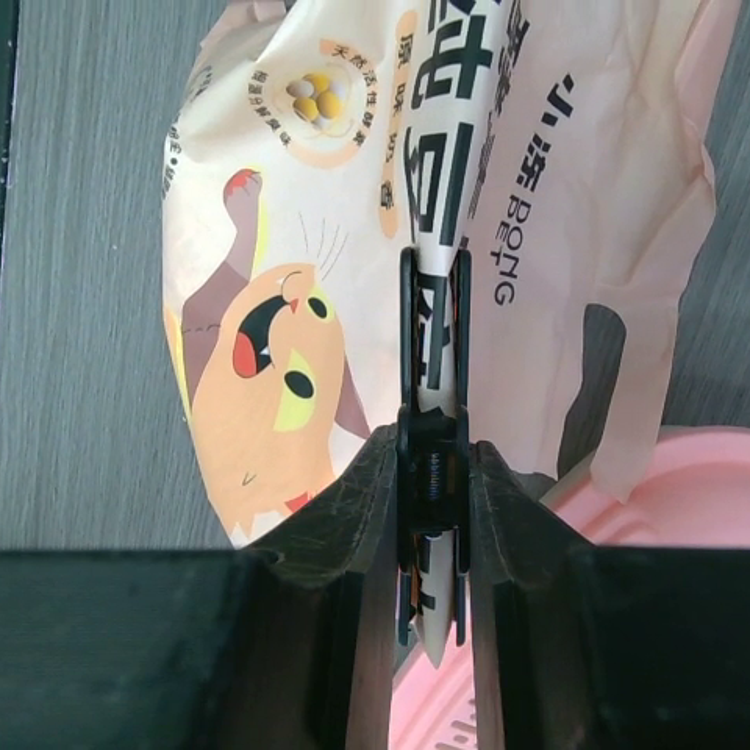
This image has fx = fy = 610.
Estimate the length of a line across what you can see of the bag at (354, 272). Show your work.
Physical size ≈ 18.4 cm
Edges: (164, 272), (688, 272)
Size in pixels = 688 − 164 = 524 px
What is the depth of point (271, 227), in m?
0.190
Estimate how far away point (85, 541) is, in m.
0.350
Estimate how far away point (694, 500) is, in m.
0.209
